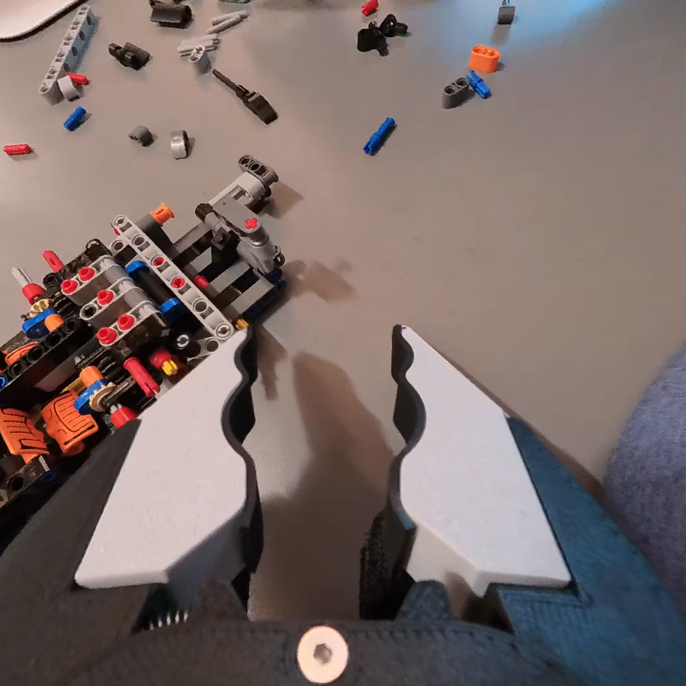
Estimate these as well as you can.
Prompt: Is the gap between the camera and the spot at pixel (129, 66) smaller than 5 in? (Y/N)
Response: N

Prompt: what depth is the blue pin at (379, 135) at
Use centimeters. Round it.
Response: 22 cm

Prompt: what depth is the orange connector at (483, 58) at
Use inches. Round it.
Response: 9 in

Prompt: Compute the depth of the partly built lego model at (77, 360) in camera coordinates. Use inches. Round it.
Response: 6 in

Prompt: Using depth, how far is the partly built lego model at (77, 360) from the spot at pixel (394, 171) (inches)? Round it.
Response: 7 in

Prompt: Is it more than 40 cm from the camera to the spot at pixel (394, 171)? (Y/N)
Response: N

